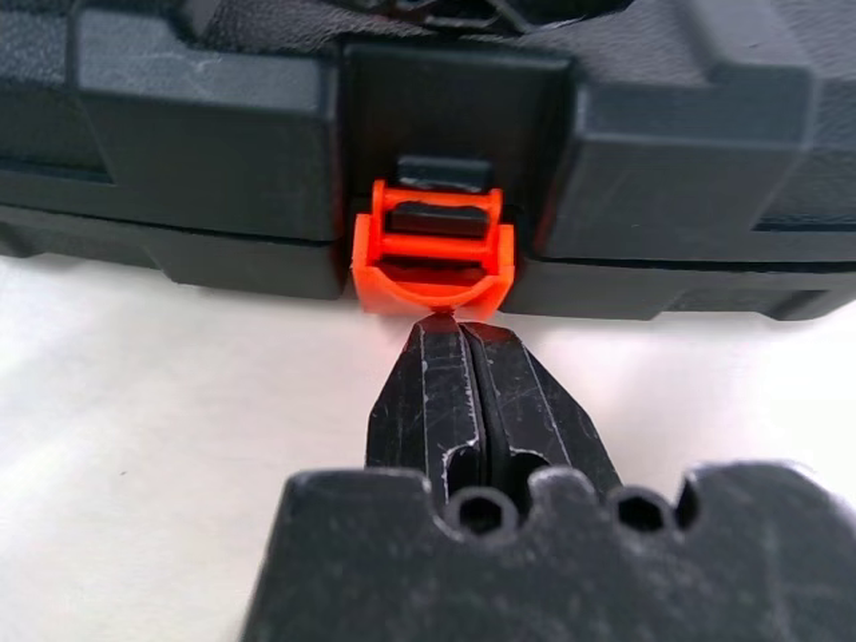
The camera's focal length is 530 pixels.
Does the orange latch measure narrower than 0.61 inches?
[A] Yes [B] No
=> [B]
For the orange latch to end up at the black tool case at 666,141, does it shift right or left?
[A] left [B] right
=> [B]
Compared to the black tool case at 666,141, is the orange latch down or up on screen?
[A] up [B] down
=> [B]
